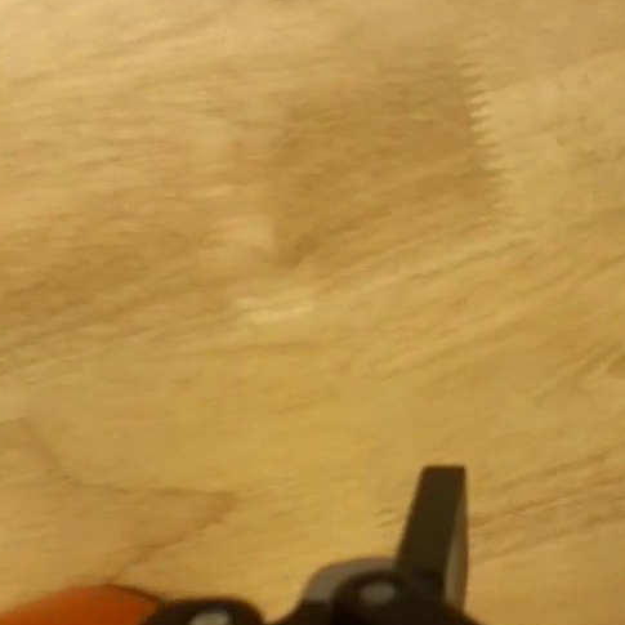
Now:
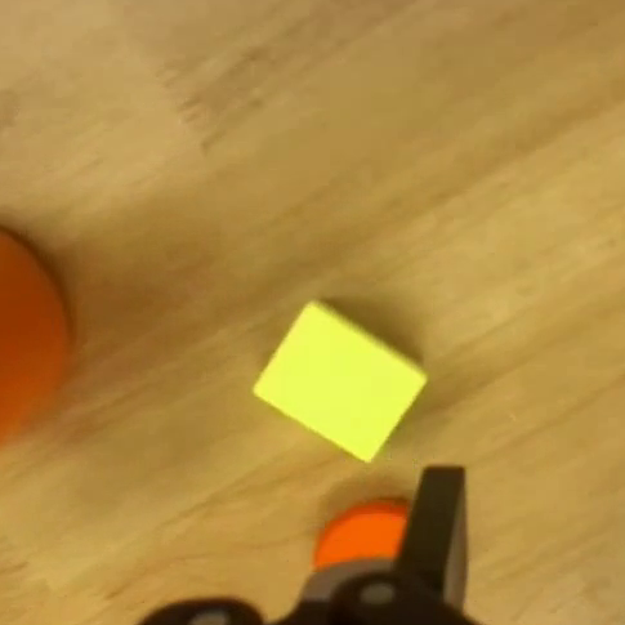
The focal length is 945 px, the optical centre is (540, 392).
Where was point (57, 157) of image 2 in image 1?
[256, 563]
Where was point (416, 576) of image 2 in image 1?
on the gripper
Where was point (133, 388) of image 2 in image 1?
out of view
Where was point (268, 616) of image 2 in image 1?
on the gripper
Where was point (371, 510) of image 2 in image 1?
out of view
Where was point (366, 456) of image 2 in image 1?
out of view
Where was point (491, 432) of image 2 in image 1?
out of view
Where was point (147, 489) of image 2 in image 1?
out of view
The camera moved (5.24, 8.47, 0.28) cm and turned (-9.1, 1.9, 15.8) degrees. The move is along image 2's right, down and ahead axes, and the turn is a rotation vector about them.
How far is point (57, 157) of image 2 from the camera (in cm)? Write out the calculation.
Same point in image 1: (256, 563)
Lens distortion: small
With the camera's turn undone = (256, 563) rotated by (9.1, -1.9, -15.8) degrees = (265, 488)
Shift in y = 488 − 157 = 331 px
Pixels from centre = 488 − 392 = 96 px
Depth = (focal length × move down − pixels from centre × move ahead) / shift = (945 × 8.47 − 96 × 0.28) / 331 = (8004.15 − 26.88) / 331 = 7977.27 / 331 = 24.1 cm
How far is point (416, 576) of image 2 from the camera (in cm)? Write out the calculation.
Same point in image 1: it moves with the camera, so can't triangulate
Depth by eye ≈ 12.1 cm
